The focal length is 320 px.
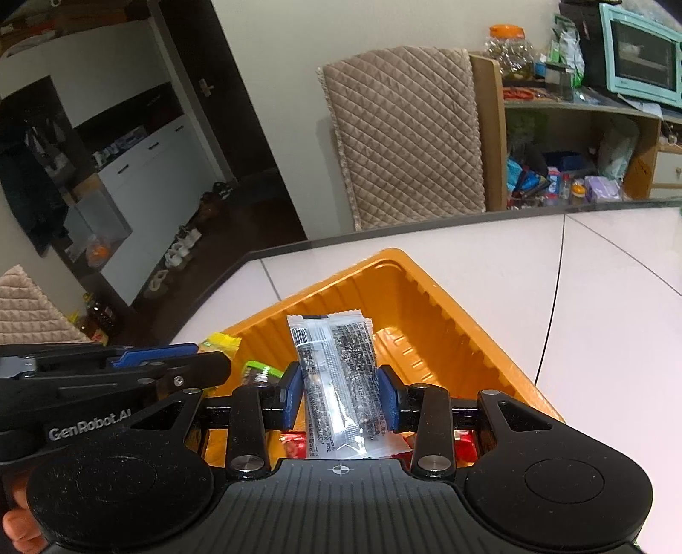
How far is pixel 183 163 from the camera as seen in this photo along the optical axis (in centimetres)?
226.7

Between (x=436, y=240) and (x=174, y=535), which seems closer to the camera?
(x=174, y=535)

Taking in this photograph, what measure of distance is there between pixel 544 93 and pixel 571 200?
0.342 m

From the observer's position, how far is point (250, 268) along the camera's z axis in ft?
1.457

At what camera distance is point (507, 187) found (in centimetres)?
79.1

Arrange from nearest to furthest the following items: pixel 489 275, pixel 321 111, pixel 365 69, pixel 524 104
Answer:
pixel 489 275 → pixel 524 104 → pixel 365 69 → pixel 321 111

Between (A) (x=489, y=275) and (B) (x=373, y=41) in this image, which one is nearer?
(A) (x=489, y=275)

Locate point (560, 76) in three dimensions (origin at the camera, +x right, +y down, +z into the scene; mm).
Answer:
(592, -588, 550)

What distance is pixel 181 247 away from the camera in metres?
2.094

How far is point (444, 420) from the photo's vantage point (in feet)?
0.245

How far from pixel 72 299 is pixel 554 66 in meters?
2.628

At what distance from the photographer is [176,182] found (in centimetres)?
220.4

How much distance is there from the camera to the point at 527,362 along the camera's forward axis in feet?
0.779

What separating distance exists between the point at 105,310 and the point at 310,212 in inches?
60.82

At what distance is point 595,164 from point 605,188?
0.664 feet

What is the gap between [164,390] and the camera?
114mm

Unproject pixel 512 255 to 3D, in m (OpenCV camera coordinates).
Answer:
(0.196, -0.044, 0.326)
